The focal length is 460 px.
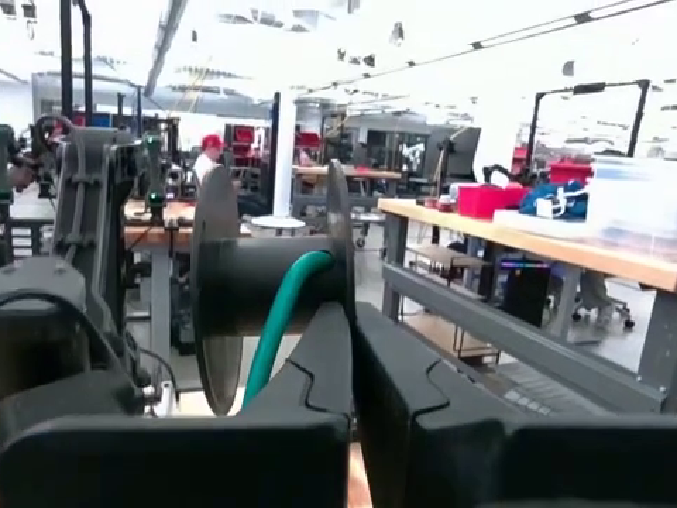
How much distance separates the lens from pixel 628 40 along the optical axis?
3959 millimetres

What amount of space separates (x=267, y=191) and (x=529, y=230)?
91.31 inches

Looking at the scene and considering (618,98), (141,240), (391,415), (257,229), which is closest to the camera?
(391,415)

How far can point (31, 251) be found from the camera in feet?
6.022

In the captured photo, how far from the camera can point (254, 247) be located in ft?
0.409

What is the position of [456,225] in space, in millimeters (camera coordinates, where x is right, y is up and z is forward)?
(390, 97, 1557)

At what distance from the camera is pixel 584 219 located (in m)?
1.298

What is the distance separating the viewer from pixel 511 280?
300.7 centimetres

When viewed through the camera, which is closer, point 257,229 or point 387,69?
point 257,229

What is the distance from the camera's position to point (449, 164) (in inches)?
147.19

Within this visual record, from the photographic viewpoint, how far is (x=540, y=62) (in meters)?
4.362

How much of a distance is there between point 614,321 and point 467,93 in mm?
2805

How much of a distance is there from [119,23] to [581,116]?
438.3 centimetres

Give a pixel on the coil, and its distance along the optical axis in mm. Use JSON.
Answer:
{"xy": [275, 275], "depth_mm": 121}

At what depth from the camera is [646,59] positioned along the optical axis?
13.012 ft

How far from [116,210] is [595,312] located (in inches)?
148.58

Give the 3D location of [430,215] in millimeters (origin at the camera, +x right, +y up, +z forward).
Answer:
(334, 142, 1697)

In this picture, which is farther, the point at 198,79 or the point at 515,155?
the point at 198,79
